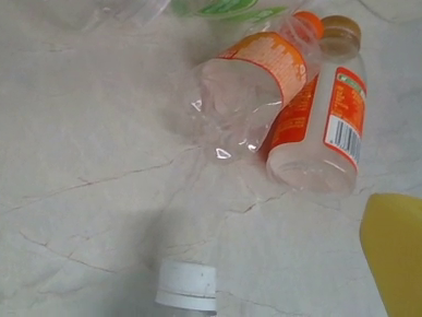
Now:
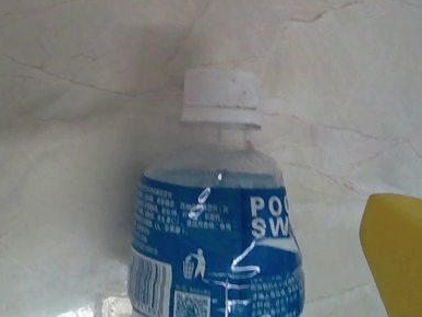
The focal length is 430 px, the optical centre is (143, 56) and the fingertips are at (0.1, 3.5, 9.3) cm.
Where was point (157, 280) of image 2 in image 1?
out of view
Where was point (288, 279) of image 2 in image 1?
out of view
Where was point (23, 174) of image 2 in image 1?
out of view
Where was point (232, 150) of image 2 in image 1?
out of view
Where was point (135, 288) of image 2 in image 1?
out of view
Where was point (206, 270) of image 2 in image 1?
out of view
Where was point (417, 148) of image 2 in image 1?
out of view
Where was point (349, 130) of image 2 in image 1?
[268, 306]
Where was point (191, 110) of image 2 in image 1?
[165, 295]
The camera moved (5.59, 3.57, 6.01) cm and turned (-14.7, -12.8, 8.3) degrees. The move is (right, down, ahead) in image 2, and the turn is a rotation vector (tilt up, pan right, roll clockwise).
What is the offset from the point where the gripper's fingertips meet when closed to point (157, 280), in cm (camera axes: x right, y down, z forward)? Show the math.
Match in image 1: out of view, so can't triangulate
Depth ≈ 14.3 cm
Right of the camera = (x − centre x) × depth / focal length = (157 − 143) × 14.3 / 430 = 0.5 cm
Down from the camera = (y − centre y) × depth / focal length = (280 − 56) × 14.3 / 430 = 7.4 cm
From the fingertips = (right, down, depth) − fingertips = (0.5, 7.4, 14.3) − (0.1, 3.5, 9.3) = (0.4, 3.9, 5.0) cm
Is that point where the fingertips would close? no
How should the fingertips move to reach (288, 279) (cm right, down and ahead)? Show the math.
Match in image 1: out of view, so can't triangulate
Depth ≈ 14.1 cm
Right of the camera = (x − centre x) × depth / focal length = (288 − 143) × 14.1 / 430 = 4.8 cm
Down from the camera = (y − centre y) × depth / focal length = (279 − 56) × 14.1 / 430 = 7.3 cm
From the fingertips = (right, down, depth) − fingertips = (4.8, 7.3, 14.1) − (0.1, 3.5, 9.3) = (4.7, 3.8, 4.8) cm
Is that point where the fingertips would close? no
